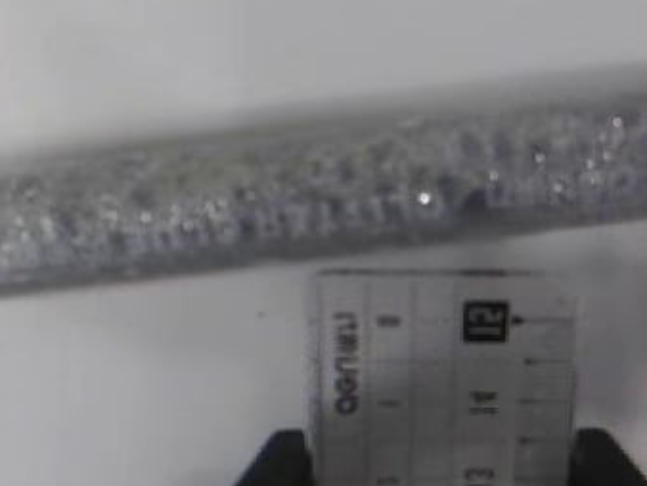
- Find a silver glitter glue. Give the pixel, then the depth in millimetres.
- (307,199), 99 millimeters
